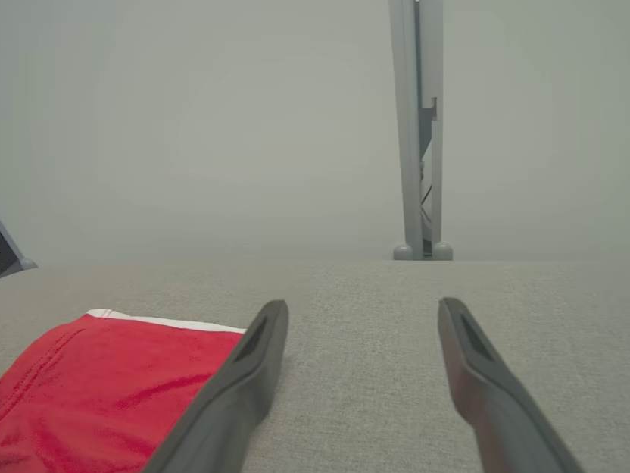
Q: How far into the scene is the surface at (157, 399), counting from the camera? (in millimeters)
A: 243
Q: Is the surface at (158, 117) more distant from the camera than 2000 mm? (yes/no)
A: no
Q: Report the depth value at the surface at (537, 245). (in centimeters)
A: 65.2
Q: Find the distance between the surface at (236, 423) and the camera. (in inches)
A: 2.8
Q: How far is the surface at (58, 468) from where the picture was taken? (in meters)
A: 0.198
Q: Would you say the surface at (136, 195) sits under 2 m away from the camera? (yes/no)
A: yes
